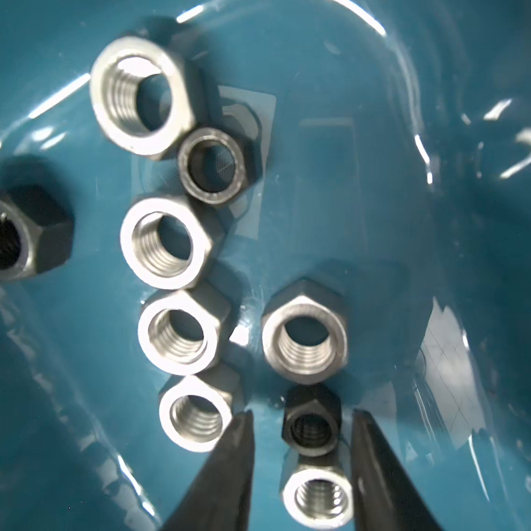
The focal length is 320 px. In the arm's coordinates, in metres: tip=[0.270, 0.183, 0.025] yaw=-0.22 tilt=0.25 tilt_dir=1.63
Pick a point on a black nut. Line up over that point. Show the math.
Black nut: pixel (311, 426)
Where the gripper would land: (306, 427)
Error right in the picture ≈ 0.001 m
Error up in the picture ≈ -0.002 m
Picture right, in the arm's axes = (cos(yaw), sin(yaw)) = (cos(-0.22), sin(-0.22)) = (0.976, -0.218)
Picture up, in the arm's axes = (-sin(yaw), cos(yaw)) = (0.218, 0.976)
Move = error right × picture right + error up × picture up = 0.001 × (0.976, -0.218) + (-0.002) × (0.218, 0.976) = (0.001, -0.002) m
New position = tip + move = (0.270, 0.183) + (0.001, -0.002) = (0.271, 0.181) m
Length of the move = √(0.001² + (-0.002)²) = 0.002 m
Lined up before the move (within 0.02 m)? 0.002 < 0.02, so yes
